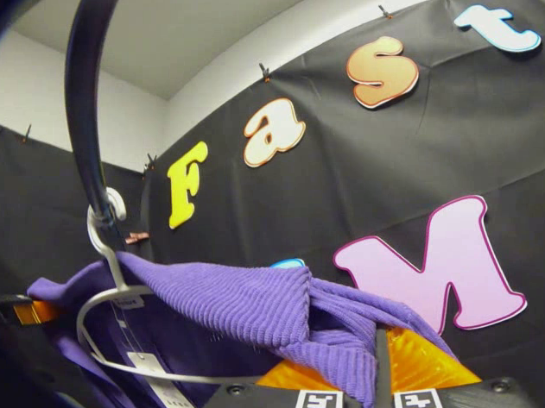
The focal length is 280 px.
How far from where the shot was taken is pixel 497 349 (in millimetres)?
324

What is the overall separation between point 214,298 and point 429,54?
0.774m

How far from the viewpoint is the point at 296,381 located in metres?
0.084

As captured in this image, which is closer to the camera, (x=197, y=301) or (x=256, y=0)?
(x=197, y=301)

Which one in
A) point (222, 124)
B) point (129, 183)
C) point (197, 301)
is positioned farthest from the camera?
point (129, 183)

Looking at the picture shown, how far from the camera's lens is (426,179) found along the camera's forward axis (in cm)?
48.4

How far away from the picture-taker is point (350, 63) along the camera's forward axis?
0.704m

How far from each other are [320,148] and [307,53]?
47.8 centimetres

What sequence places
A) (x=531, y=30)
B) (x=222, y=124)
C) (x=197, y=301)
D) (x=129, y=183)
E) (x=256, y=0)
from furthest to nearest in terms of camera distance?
(x=256, y=0) → (x=129, y=183) → (x=222, y=124) → (x=531, y=30) → (x=197, y=301)

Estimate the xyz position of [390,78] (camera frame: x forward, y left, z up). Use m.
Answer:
(0.602, -0.285, 0.373)

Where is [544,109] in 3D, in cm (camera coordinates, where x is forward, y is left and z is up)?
(33.2, -54.4, 22.8)

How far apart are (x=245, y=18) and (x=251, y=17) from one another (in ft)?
0.160

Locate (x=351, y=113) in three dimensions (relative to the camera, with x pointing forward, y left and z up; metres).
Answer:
(0.650, -0.192, 0.264)

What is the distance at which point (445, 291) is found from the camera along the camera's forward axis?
0.408 metres

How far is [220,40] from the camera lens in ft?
6.291

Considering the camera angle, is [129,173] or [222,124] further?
[129,173]

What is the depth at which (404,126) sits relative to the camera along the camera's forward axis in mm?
547

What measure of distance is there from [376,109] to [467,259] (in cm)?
45.4

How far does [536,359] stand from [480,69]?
766 millimetres

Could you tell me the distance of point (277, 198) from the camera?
0.725 m

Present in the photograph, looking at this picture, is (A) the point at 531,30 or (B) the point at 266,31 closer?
(A) the point at 531,30

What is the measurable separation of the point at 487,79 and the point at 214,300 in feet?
2.298

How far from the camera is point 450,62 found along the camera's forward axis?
50.1 centimetres
